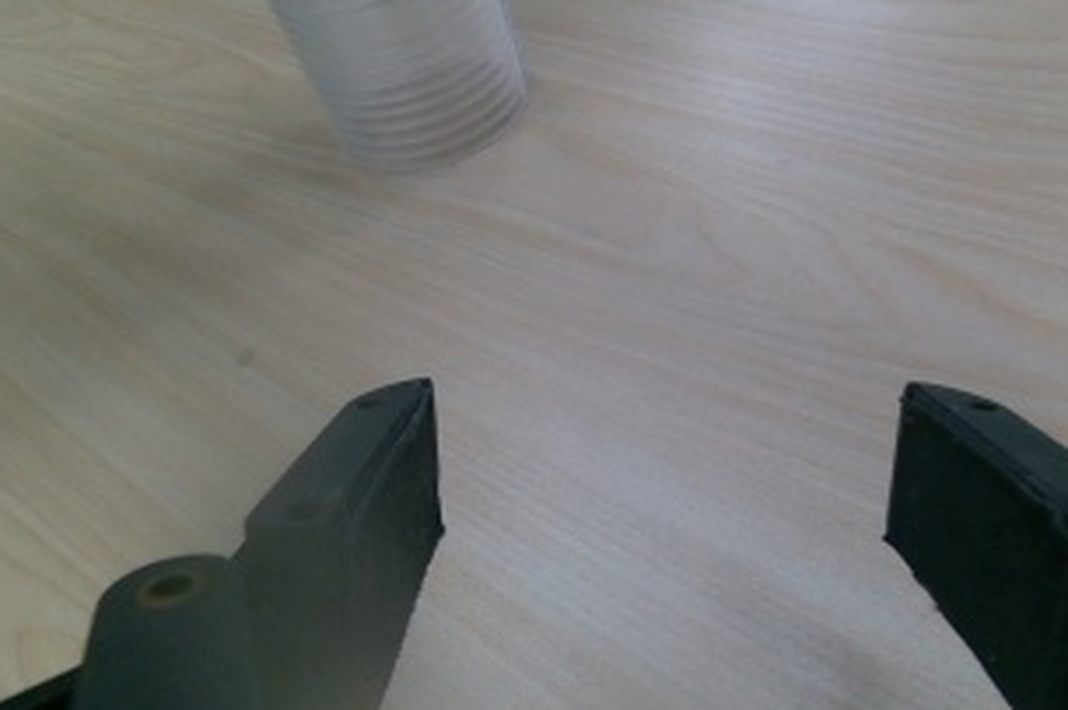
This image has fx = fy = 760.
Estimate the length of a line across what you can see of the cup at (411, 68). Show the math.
True size ≈ 6.6 cm
Endpoints: (306, 68), (519, 68)
Apparent size = 519 - 306 = 213 px
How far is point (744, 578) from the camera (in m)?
0.146
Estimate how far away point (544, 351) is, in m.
0.191
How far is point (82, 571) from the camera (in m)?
0.178
